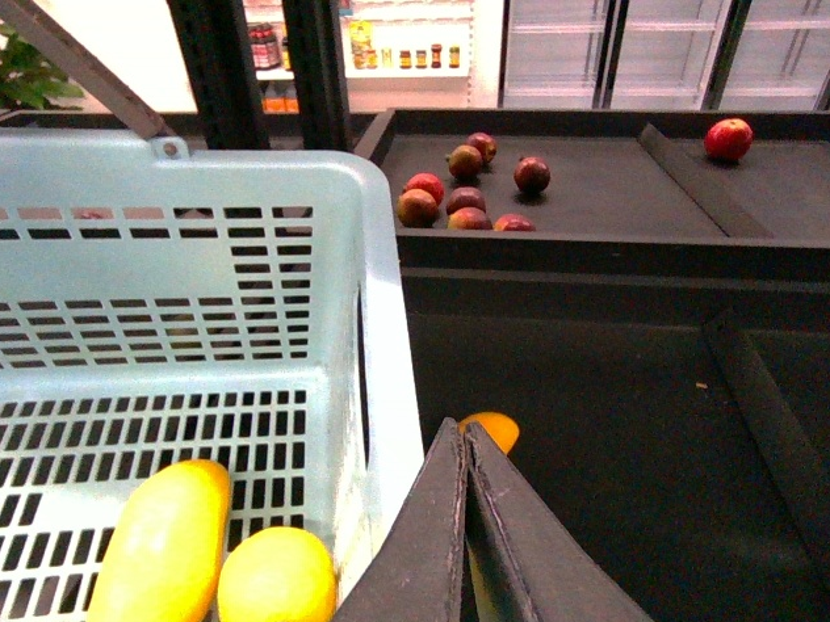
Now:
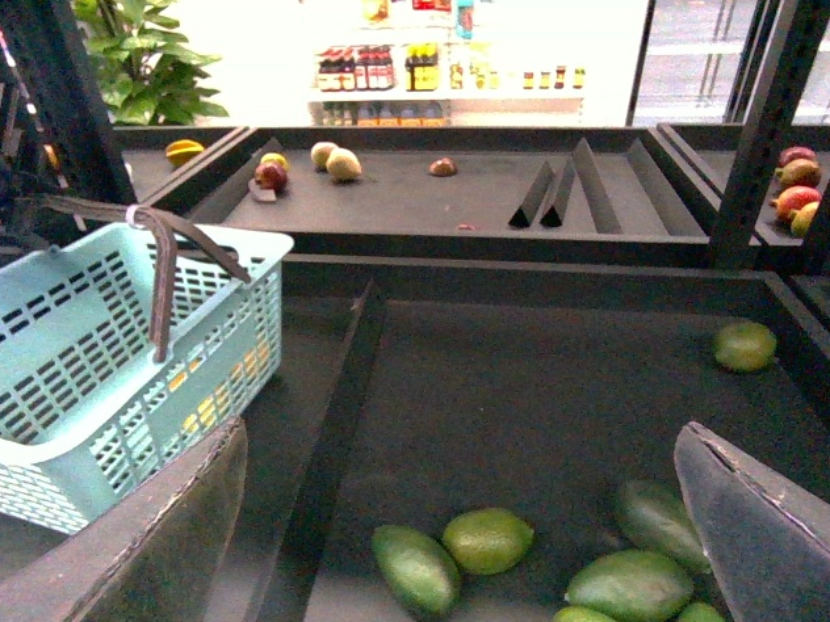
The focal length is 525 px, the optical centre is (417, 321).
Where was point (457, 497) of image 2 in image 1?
hidden
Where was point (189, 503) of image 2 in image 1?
on the gripper
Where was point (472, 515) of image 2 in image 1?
hidden
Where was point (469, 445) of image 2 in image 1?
hidden
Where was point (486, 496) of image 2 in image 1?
hidden
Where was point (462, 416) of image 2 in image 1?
hidden
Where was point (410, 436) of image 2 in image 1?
hidden
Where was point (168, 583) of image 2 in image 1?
on the gripper
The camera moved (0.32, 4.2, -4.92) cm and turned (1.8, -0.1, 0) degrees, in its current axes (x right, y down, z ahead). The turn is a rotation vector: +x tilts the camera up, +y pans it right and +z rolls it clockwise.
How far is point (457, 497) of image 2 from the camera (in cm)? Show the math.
In image 1: hidden, so can't triangulate
Estimated depth ≈ 57.1 cm
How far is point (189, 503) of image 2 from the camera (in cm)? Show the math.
In image 1: it moves with the camera, so can't triangulate
Estimated depth ≈ 7.8 cm
